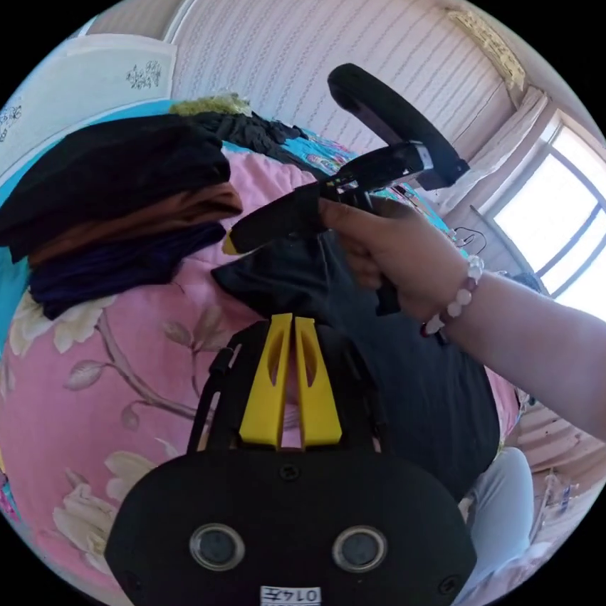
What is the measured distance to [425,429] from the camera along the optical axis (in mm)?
217

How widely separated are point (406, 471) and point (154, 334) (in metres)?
0.20

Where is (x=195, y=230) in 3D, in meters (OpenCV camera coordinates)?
(-0.134, -0.093, 0.222)

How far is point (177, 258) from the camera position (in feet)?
0.66

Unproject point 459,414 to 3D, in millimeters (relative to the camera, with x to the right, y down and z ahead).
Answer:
(288, 196, 263)

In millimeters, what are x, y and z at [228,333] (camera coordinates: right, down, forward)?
(-72, 29, 184)

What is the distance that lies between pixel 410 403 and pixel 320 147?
129.0cm

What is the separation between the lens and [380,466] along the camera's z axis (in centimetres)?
4.3

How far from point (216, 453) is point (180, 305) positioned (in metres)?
0.17

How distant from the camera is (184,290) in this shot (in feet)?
0.63

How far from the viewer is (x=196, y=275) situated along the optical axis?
0.686 ft

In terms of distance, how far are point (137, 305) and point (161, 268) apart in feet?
0.15

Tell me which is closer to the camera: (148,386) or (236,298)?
(148,386)

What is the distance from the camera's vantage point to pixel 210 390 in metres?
0.07

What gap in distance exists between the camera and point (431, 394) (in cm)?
25.8

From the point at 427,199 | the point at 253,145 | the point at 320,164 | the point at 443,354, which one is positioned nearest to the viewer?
the point at 443,354

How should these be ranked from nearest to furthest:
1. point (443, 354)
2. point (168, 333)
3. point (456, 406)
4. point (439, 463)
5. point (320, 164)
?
point (168, 333)
point (439, 463)
point (456, 406)
point (443, 354)
point (320, 164)

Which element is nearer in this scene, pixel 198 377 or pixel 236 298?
pixel 198 377

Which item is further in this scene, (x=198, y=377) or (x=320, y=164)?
(x=320, y=164)

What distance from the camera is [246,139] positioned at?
55.0cm

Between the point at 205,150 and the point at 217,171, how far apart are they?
3.1 cm

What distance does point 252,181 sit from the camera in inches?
14.73

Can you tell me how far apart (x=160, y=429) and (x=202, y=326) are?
0.10m
